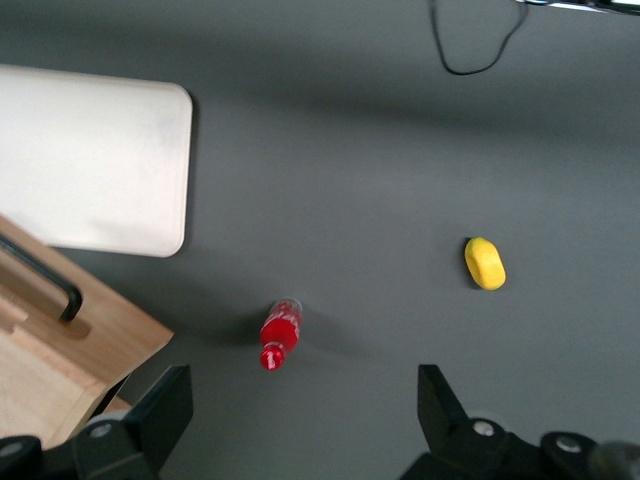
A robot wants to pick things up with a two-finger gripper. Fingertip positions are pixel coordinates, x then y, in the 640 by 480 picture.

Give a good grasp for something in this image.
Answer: [[255, 345], [293, 355]]

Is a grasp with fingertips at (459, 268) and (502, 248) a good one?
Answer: Yes

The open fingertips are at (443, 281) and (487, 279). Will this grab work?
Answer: No

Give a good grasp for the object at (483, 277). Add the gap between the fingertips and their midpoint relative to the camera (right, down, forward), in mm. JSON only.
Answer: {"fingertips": [[463, 271], [502, 258]], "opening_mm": 65, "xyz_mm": [252, 39, 614]}

